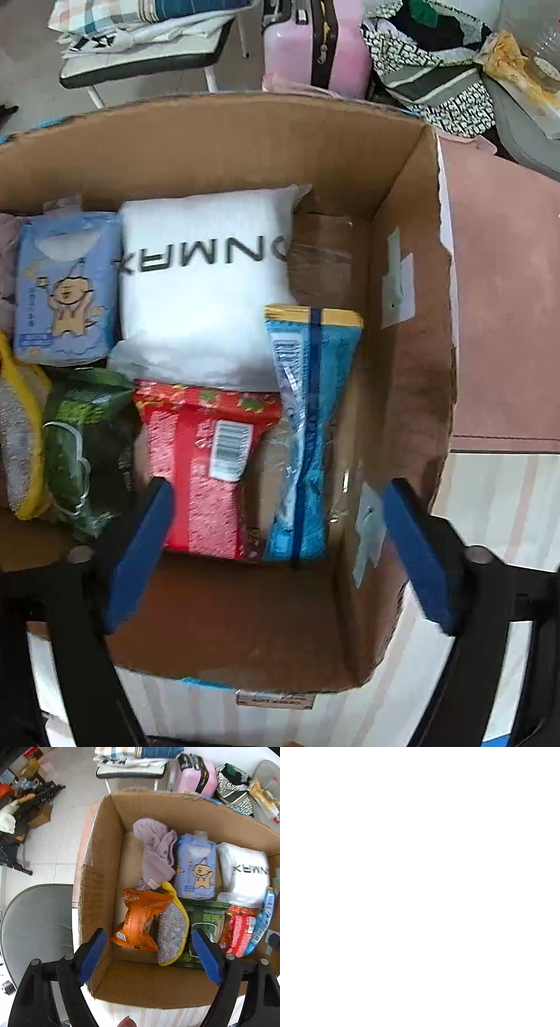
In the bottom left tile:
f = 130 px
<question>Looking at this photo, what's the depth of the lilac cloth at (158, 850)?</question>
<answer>around 169 mm</answer>
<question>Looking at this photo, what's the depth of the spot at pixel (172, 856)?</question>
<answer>around 177 mm</answer>
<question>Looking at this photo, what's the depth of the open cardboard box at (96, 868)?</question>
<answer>around 143 mm</answer>
